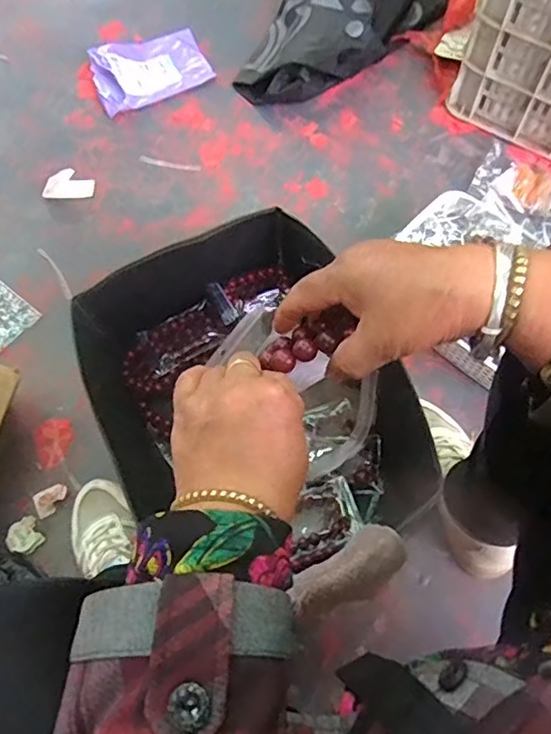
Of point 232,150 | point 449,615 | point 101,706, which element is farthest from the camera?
point 232,150

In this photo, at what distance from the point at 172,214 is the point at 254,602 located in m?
0.794

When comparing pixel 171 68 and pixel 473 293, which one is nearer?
pixel 473 293

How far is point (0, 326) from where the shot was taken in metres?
0.879

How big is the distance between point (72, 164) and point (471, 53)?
690 millimetres

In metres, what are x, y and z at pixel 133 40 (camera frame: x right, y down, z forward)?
(-0.270, -0.623, 1.108)

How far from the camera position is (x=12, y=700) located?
0.317 metres

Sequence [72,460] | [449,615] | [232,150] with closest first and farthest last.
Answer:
[449,615], [72,460], [232,150]

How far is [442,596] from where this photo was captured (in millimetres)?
735

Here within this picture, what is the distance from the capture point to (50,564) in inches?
29.36

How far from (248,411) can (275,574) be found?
0.081m

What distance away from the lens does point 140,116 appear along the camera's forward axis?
105.4cm

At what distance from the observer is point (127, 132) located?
103.8 centimetres

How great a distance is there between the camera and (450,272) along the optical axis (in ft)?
0.955

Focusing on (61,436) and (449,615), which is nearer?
(449,615)

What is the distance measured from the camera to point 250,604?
264 millimetres

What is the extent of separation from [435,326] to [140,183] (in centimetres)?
81.4

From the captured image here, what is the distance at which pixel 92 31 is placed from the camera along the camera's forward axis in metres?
1.157

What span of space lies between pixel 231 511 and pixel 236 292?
56.1cm

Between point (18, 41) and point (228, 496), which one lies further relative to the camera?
point (18, 41)

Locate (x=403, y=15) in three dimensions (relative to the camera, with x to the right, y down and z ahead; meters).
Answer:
(0.242, -0.663, 1.098)

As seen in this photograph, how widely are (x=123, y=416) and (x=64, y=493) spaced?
0.152 m

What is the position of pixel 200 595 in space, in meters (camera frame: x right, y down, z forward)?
(-0.033, 0.100, 0.255)
